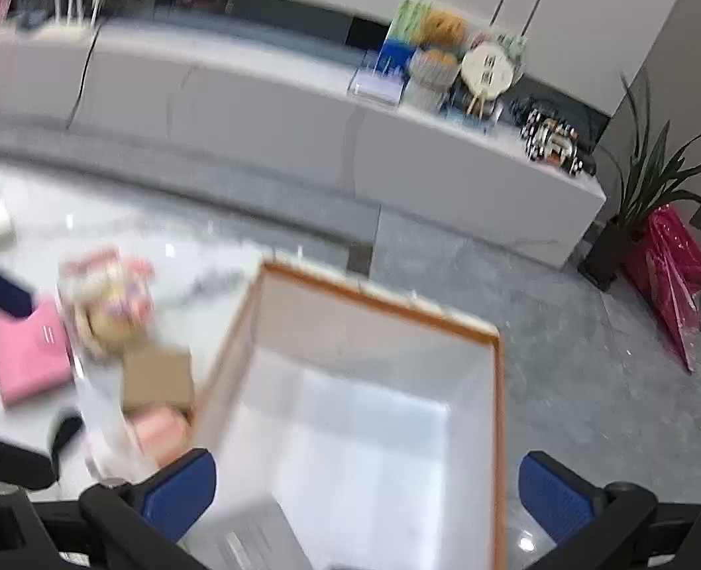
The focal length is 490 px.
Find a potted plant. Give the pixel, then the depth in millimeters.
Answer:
[643,189], 1351 millimeters

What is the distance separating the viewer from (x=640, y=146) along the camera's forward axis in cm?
139.8

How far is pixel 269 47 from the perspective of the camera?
148.3 centimetres

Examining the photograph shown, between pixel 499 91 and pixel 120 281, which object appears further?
pixel 499 91

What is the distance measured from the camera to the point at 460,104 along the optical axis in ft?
4.49

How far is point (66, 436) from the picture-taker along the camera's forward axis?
301mm

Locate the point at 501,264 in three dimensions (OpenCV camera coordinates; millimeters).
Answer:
(453, -66, 1456)

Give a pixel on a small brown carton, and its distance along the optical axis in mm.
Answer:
(159, 378), 378 mm

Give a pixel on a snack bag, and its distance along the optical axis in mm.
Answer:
[109, 302], 399 mm

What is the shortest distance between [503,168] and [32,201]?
46.34 inches

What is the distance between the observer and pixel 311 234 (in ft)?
4.31

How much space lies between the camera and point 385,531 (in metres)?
0.37

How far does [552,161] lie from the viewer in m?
1.36

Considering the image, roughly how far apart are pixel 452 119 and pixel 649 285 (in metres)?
0.88

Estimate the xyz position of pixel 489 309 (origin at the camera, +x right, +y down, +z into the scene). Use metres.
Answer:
(0.365, 0.060, 1.283)

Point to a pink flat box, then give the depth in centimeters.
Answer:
[30, 355], 37.8 centimeters

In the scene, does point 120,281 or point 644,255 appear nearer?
point 120,281

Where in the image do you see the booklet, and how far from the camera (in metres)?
(252,544), 0.332 metres

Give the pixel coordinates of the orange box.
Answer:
(371, 309)

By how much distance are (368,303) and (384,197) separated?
3.608 feet

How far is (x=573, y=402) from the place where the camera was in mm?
1115

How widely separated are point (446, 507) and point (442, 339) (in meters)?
0.15
